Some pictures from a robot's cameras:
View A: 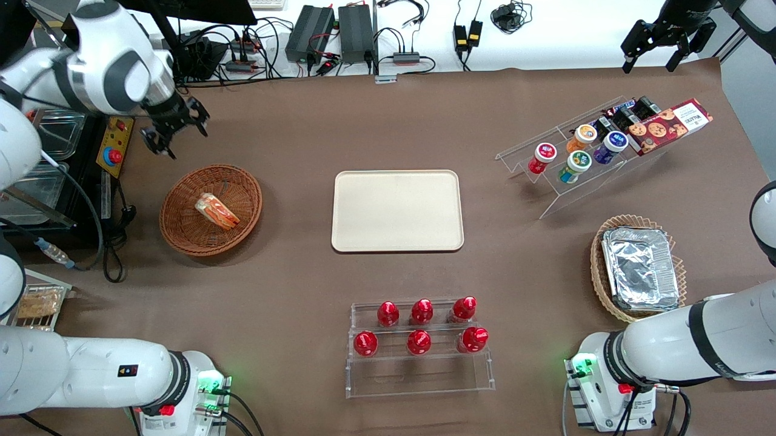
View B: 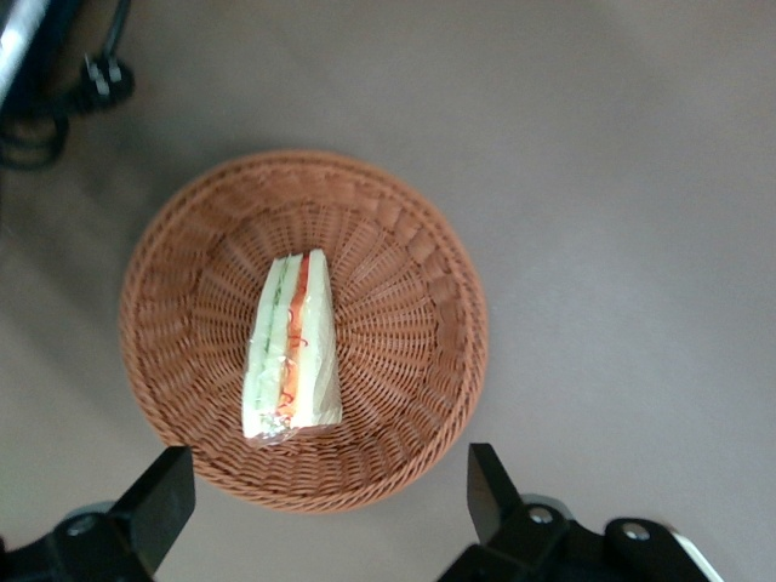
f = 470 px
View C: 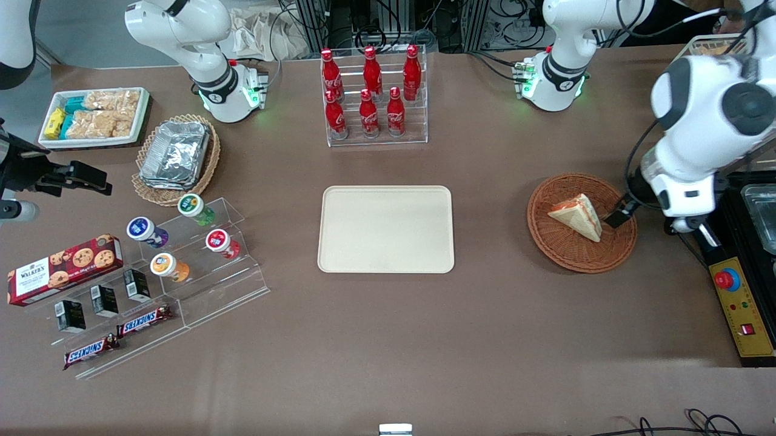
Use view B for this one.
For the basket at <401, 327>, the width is 11.5 inches.
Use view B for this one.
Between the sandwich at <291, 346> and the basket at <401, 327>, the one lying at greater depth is the basket.
